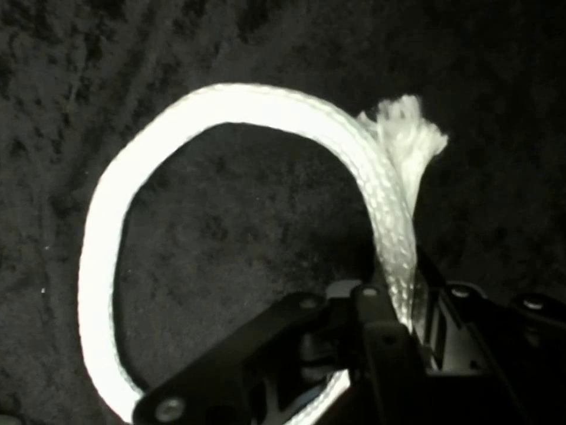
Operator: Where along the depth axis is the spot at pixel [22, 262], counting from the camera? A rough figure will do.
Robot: About 8 inches.
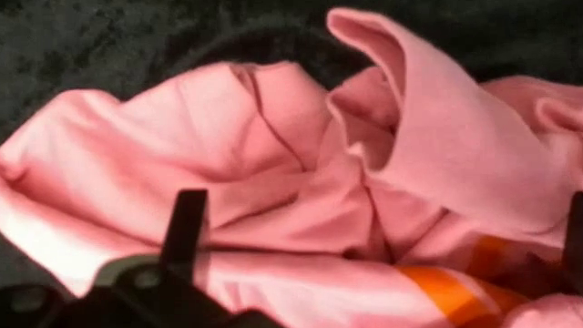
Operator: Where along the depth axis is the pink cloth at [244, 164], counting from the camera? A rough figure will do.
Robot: About 8 inches.
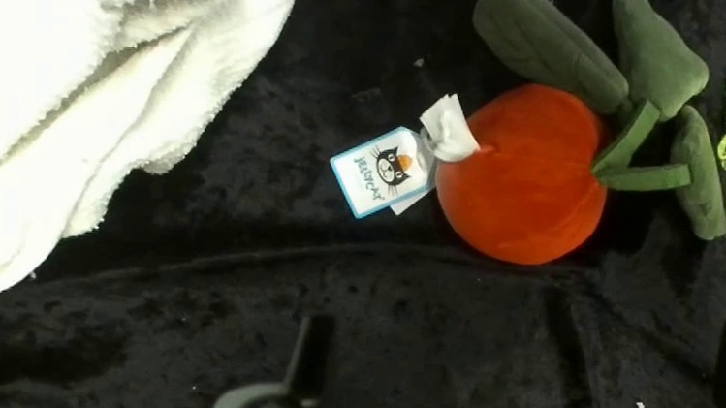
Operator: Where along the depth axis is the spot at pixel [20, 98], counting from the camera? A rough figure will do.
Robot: About 11 inches.
